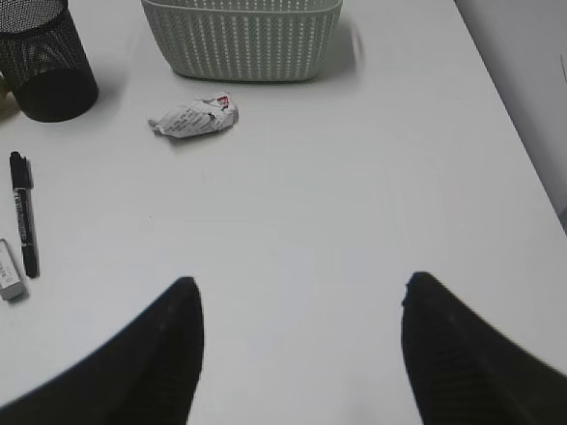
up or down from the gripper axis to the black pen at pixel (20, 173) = Down.
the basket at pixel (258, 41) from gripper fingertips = 15.7 inches.
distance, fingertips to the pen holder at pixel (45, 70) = 16.6 inches.
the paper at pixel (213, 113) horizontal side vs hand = Left.
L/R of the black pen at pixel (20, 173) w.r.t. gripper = Left.
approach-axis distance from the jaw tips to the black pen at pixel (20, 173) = 11.9 inches.
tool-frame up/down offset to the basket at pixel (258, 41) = 1.4 inches up.
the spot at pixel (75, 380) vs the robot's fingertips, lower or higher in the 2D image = Lower.
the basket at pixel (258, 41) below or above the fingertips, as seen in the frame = Above.
